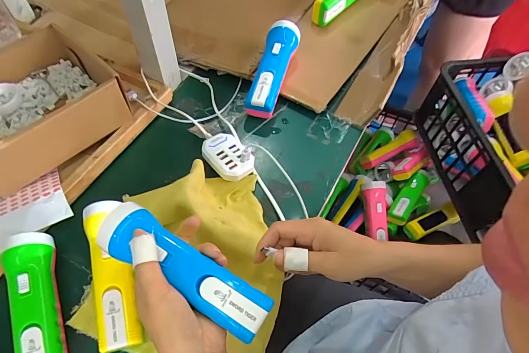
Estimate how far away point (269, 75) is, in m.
0.47
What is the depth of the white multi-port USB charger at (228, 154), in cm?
43.9
